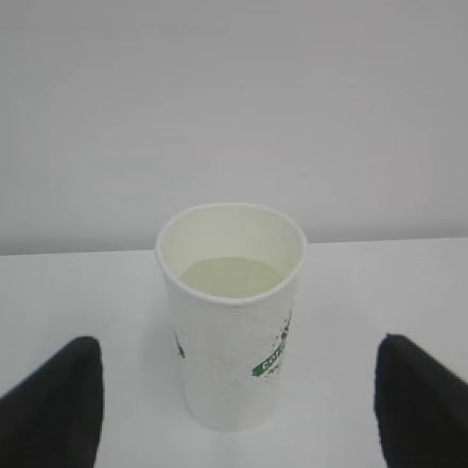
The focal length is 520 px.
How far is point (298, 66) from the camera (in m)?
0.40
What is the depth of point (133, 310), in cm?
40.5
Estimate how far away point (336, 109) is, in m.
0.43
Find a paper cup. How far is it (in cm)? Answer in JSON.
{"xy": [230, 339], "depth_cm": 25.0}
